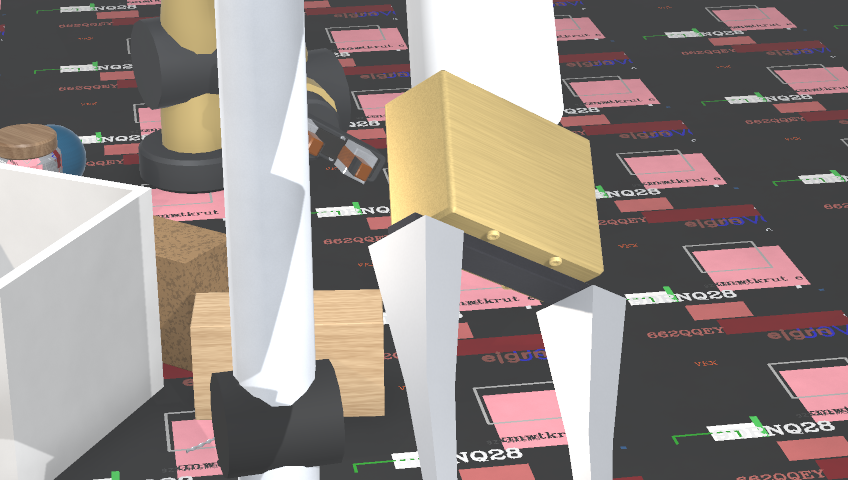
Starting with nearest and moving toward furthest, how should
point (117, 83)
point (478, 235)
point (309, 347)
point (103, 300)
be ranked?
point (478, 235) → point (309, 347) → point (103, 300) → point (117, 83)

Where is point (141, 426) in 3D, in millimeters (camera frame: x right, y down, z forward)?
(-216, 142, 1518)

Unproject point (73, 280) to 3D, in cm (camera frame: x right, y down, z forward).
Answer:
(-25.2, 2.9, 142.8)

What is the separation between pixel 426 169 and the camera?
2.406 feet

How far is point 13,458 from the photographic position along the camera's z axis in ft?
4.576

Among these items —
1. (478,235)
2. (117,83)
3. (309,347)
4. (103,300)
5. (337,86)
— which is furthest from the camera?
(117,83)

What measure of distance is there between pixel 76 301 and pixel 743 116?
94.9cm

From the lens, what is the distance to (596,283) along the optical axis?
175.5 cm

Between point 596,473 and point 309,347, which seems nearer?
point 596,473

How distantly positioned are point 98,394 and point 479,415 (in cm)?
29.1

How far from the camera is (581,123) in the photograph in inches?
84.01

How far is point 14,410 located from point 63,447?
0.258ft

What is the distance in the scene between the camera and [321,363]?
1180 millimetres

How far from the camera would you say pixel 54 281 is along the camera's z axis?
4.608 ft

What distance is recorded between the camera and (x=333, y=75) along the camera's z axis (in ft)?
6.033

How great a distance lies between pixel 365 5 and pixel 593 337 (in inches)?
71.78

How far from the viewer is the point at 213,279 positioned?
5.250 feet

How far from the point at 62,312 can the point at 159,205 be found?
0.512 m

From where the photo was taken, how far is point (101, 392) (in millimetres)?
1489

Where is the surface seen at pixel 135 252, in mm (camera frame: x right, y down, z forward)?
(-218, 9, 1504)

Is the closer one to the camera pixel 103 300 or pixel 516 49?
pixel 516 49

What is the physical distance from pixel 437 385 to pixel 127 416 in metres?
0.876
